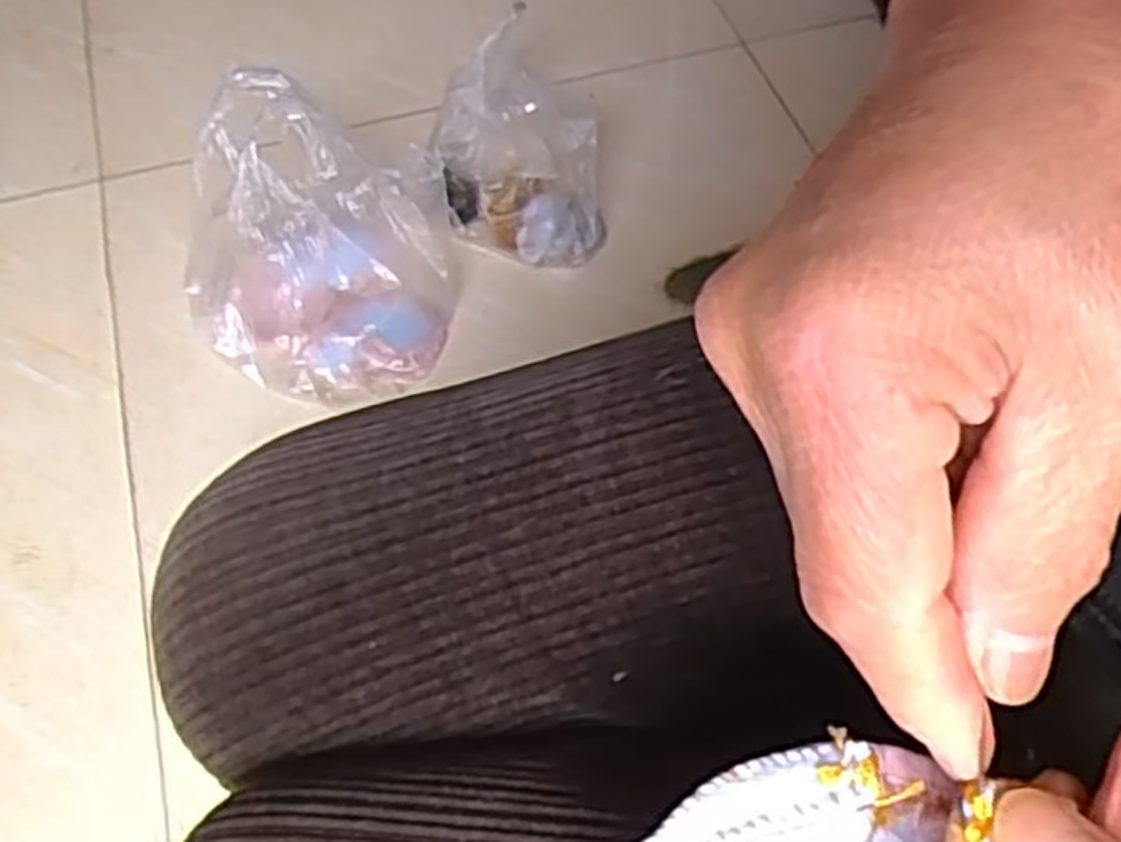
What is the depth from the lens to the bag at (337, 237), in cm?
73.2
